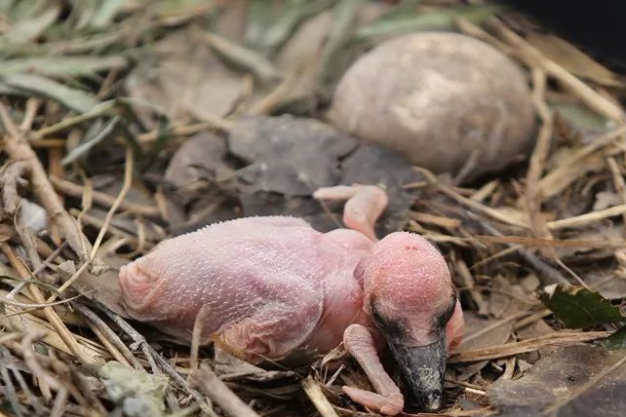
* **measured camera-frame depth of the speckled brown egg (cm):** 49
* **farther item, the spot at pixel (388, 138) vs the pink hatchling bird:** spot at pixel (388, 138)
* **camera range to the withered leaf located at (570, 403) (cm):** 38
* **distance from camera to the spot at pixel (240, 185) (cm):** 48
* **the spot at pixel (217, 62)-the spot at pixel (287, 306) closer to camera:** spot at pixel (287, 306)
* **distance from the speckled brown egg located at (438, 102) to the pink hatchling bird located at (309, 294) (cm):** 12
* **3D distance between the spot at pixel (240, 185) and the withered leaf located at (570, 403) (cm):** 16
